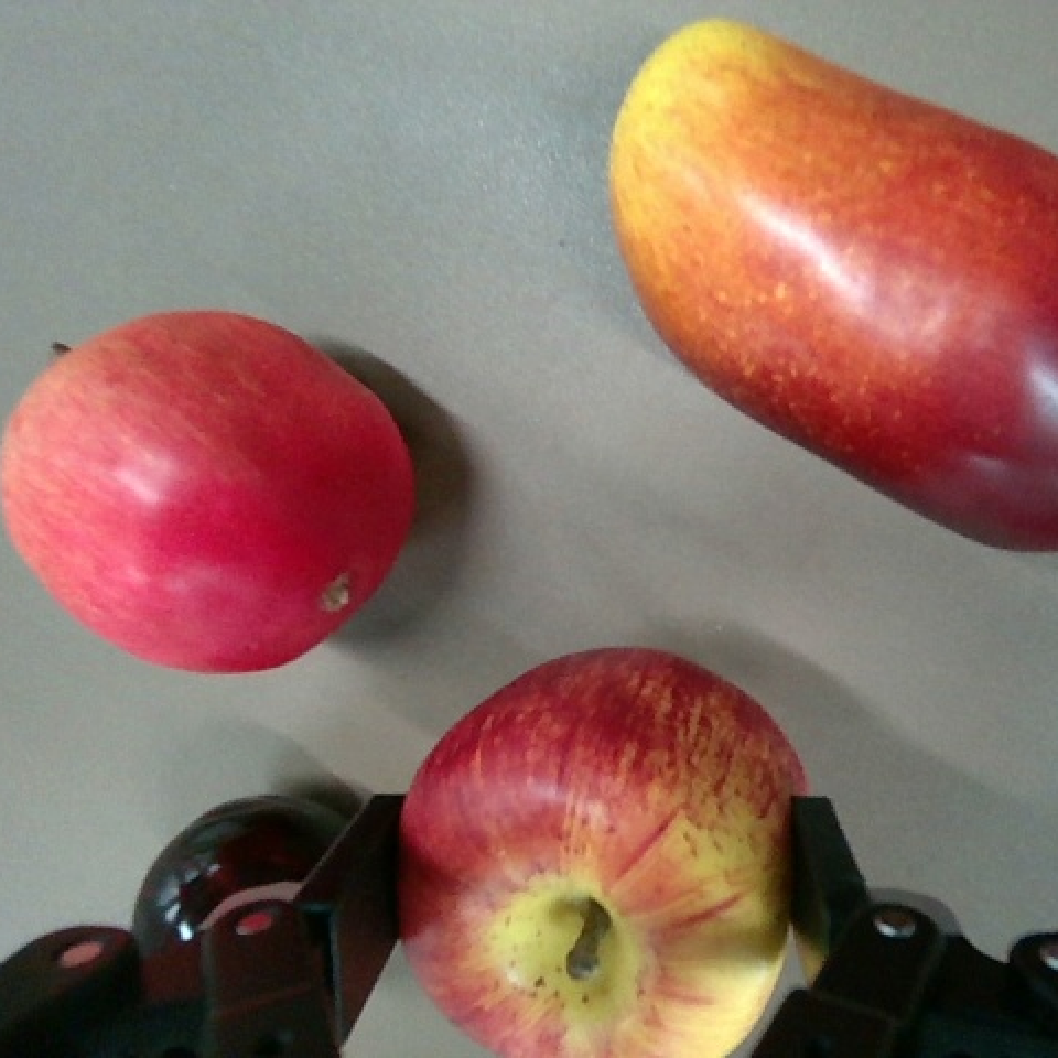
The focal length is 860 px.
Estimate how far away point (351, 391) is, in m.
0.18
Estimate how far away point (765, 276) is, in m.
0.14
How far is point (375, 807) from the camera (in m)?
0.15
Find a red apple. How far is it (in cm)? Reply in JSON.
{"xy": [208, 494], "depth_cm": 15.7}
